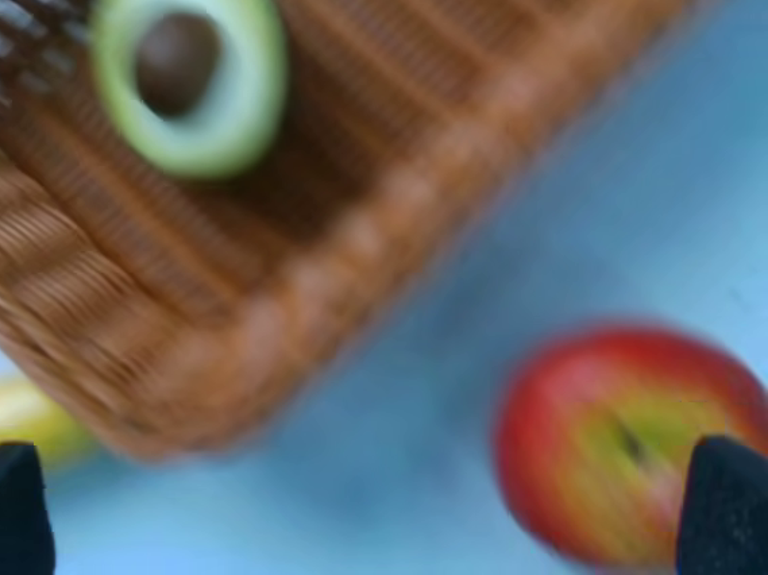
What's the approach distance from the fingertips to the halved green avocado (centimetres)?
17.9 centimeters
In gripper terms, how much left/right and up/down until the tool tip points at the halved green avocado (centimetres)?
4.6 centimeters to the left; 3.6 centimeters up
